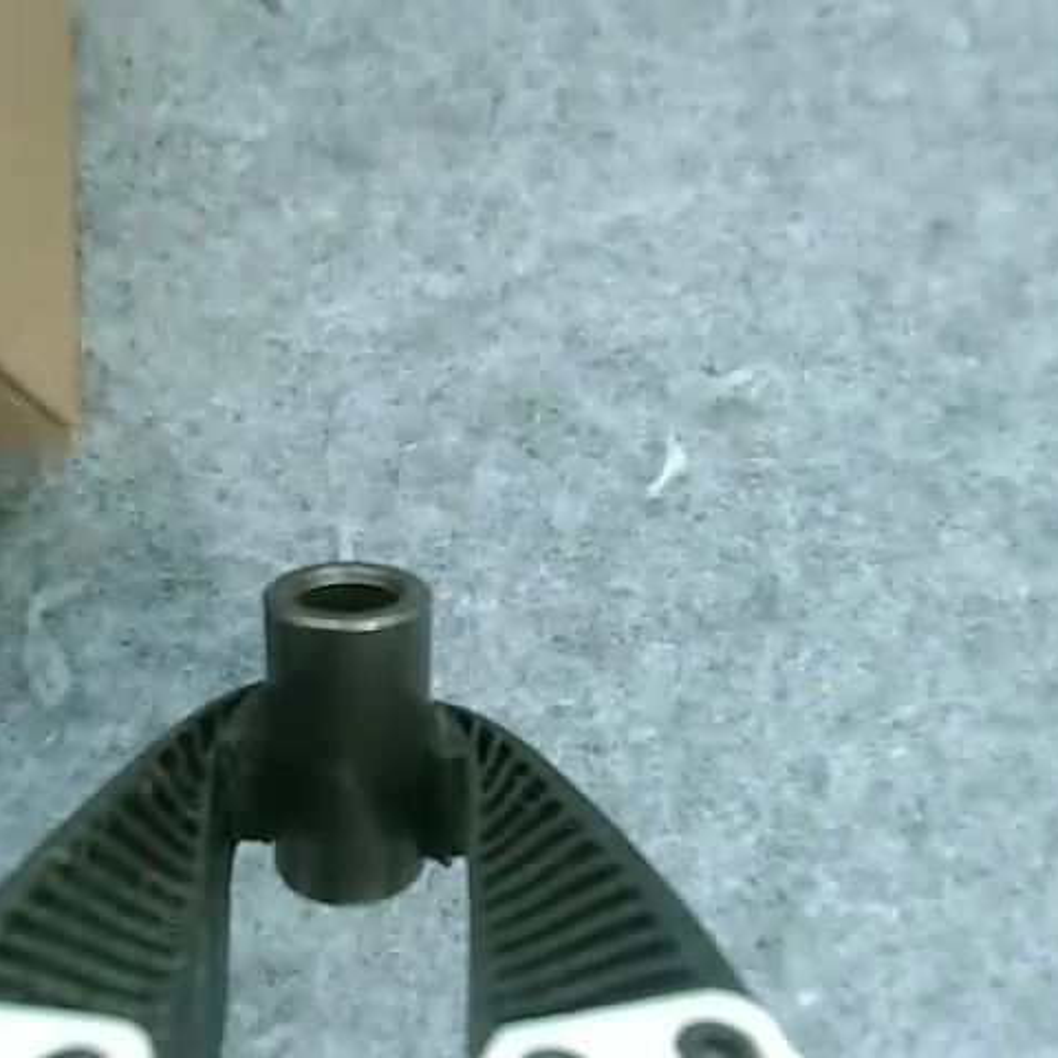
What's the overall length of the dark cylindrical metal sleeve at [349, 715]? 38 mm
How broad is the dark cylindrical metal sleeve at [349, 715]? 19 mm
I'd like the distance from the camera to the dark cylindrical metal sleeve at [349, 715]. 107 mm
